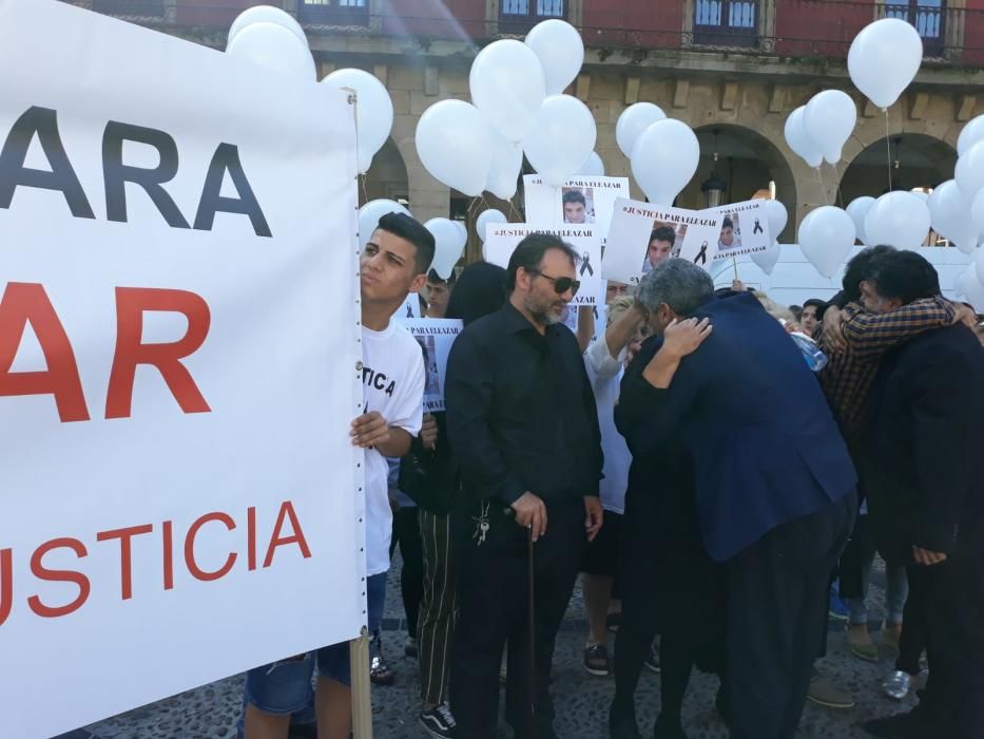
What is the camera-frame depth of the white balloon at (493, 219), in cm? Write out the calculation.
Edge pixels: (477, 236), (504, 213)
Real size across the view ~ 29.0 cm
Apparent size = sqrt((504 - 477)**2 + (236 - 213)**2) = 35 px
Focal length ~ 730 px
Distance = focal length * real size / apparent size = 730 * 29.0 / 35 = 604.9 cm
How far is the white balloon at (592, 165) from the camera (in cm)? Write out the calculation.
Edge pixels: (577, 171), (605, 171)
Real size across the view ~ 24.4 cm
Apparent size = 605 - 577 = 28 px
Distance = focal length * real size / apparent size = 730 * 24.4 / 28 = 636.1 cm
